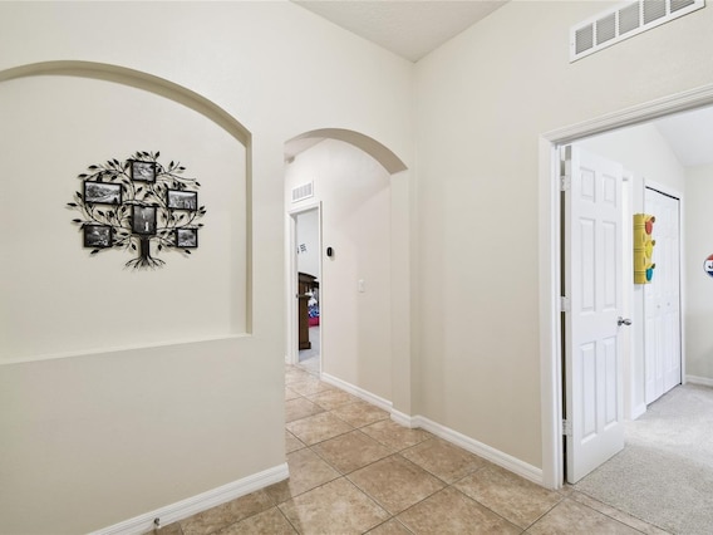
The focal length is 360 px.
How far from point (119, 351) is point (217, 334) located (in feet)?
1.74

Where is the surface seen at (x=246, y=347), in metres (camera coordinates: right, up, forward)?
(-0.70, -0.51, 2.26)

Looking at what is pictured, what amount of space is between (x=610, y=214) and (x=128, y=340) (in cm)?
333

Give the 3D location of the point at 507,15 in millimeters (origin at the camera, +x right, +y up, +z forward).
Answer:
(1048, 1746, 2482)

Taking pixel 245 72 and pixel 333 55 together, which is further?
pixel 333 55

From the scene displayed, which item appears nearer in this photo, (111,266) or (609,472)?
(111,266)

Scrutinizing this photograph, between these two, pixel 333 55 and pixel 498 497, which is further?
pixel 333 55

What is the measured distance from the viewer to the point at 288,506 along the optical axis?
2104 millimetres

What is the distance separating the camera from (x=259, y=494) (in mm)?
2226

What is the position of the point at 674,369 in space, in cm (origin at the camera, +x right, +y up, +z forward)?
(375, -121, 425)

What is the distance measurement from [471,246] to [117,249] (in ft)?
7.64

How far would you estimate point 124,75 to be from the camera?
1.96 metres

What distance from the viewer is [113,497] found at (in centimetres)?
186

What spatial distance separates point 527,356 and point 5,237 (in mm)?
3000

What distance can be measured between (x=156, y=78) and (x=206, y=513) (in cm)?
251

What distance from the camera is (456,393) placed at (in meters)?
2.87

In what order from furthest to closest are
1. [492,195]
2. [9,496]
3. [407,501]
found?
[492,195] → [407,501] → [9,496]

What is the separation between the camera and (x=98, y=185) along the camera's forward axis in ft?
6.16

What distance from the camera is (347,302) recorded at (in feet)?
13.5

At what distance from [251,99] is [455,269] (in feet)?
6.29

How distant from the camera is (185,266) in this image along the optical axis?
7.01 feet

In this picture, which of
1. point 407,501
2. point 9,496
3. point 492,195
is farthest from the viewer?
point 492,195

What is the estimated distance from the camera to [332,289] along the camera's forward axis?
436cm
